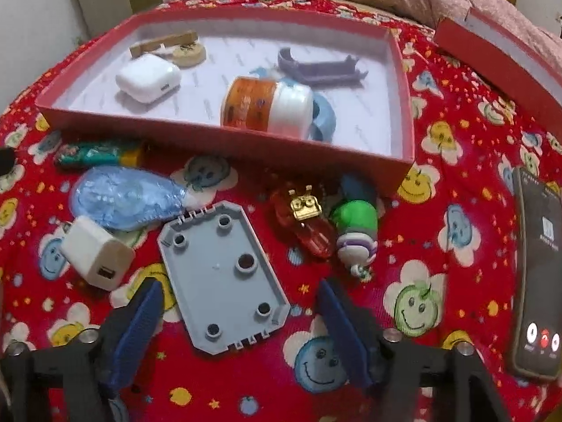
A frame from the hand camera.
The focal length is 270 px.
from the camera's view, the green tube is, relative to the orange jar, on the left.
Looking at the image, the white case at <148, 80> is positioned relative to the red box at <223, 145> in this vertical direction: up.
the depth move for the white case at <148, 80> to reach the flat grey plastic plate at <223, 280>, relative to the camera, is closer
